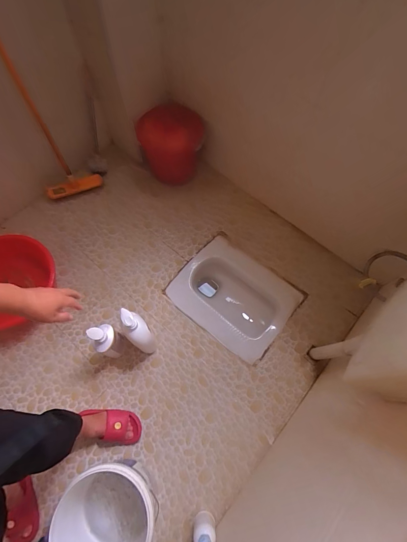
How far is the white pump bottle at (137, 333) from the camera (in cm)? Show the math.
Endpoints: (120, 308), (153, 352)
Physical size ≈ 19.9 cm
Size in the image = √((153 − 120)² + (352 − 308)²) = 55 px
Focal length ≈ 280 px
Depth = focal length × physical size ÷ size in the image = 280 × 19.9 ÷ 55 = 101.3 cm
